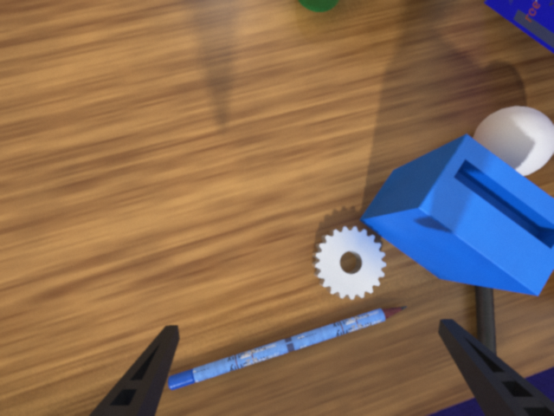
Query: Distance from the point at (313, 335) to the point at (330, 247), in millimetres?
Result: About 52 mm
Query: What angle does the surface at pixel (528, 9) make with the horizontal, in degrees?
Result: About 90°
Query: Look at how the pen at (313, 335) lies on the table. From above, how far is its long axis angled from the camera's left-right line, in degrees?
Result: About 16°
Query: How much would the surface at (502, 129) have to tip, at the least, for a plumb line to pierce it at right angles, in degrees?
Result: About 51°
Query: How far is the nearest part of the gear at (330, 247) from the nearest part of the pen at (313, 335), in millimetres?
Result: About 11 mm
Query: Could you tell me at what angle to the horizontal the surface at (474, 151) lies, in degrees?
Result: About 0°
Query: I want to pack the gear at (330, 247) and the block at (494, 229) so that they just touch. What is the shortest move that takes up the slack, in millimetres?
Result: About 5 mm
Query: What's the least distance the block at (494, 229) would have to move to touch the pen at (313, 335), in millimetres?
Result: About 27 mm
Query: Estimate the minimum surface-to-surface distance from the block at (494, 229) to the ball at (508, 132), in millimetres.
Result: About 28 mm
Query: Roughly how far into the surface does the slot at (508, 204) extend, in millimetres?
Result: About 12 mm
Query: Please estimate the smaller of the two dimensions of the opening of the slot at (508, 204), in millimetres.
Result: About 10 mm
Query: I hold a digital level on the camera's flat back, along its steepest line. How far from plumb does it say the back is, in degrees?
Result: About 82°
